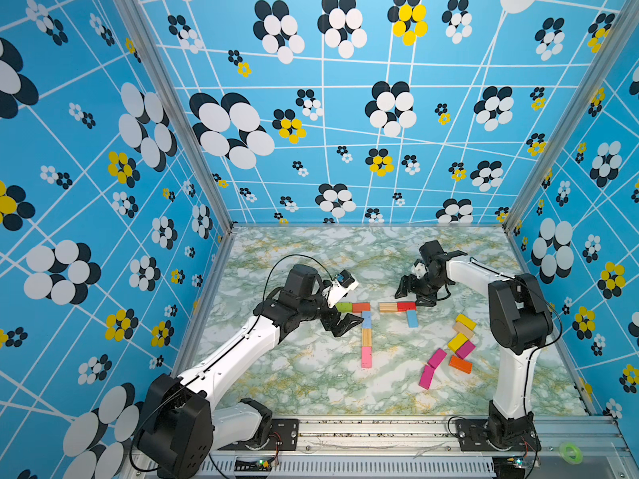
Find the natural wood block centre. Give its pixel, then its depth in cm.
(385, 307), 98.1 cm
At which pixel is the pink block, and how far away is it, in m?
(366, 352), 0.885 m
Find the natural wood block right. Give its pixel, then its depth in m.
(465, 331), 0.919 m
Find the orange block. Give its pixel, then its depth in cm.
(467, 367), 86.3 cm
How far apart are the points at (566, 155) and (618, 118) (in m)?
0.18
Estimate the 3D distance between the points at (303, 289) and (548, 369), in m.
0.76
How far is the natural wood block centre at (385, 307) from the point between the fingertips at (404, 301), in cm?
6.9
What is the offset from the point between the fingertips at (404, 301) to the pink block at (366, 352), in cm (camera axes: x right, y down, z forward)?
-13.4, 13.9, -9.8
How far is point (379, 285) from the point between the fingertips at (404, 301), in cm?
11.0
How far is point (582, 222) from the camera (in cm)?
88.6
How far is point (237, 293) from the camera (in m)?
1.02
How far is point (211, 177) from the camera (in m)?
1.08
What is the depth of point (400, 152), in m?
1.02
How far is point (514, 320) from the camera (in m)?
0.54
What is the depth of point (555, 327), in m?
0.98
